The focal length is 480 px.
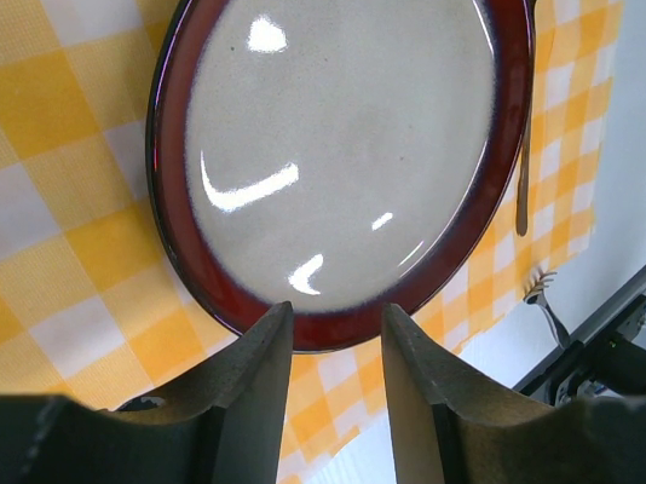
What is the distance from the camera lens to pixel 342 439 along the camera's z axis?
30.4 centimetres

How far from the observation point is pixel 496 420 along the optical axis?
0.199 ft

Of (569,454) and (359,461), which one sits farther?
(359,461)

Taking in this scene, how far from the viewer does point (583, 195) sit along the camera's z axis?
377 mm

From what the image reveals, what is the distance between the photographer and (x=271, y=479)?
0.113 m

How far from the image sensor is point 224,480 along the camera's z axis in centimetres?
6.8

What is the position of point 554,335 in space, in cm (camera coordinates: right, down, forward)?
(23.5, 9.5, 46.8)

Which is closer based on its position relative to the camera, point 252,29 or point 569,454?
point 569,454

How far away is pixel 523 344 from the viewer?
1.416 feet

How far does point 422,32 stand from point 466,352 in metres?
0.253

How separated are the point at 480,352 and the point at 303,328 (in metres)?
0.218

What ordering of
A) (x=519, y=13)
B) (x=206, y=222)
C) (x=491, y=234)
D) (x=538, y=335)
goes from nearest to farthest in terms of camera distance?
(x=206, y=222), (x=519, y=13), (x=491, y=234), (x=538, y=335)

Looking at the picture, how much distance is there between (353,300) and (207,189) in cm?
10.5

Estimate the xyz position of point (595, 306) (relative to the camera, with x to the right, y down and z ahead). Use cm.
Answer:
(30.3, 7.2, 51.1)

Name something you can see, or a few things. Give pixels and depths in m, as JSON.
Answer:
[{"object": "red-rimmed grey plate", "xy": [338, 131], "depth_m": 0.202}]

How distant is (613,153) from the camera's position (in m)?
0.388

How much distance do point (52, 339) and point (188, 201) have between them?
6.8 centimetres

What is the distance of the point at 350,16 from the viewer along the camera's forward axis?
7.26 inches
